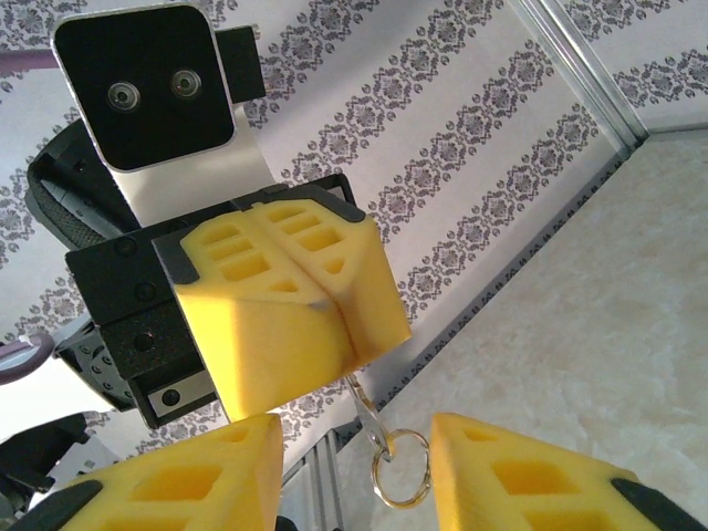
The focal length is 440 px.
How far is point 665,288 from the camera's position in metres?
0.46

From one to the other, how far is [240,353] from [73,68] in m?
0.09

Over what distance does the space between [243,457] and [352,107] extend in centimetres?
66.6

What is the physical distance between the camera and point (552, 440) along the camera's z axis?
0.44 meters

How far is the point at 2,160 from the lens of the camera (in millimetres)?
613

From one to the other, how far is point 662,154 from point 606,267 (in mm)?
221

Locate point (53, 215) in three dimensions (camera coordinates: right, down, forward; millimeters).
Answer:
(-150, -27, 214)

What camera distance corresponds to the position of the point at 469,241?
754mm

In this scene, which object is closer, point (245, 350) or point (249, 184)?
point (245, 350)

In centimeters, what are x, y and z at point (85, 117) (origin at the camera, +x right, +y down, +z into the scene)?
(-7.6, -4.3, 12.2)

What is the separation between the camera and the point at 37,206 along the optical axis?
0.22m

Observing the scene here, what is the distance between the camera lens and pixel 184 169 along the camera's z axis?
14.7cm

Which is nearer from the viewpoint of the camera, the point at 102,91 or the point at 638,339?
the point at 102,91

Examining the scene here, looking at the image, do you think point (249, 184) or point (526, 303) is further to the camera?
point (526, 303)

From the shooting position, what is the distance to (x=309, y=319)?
8.2 cm

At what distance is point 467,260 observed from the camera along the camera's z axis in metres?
0.76

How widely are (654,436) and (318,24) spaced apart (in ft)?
2.14
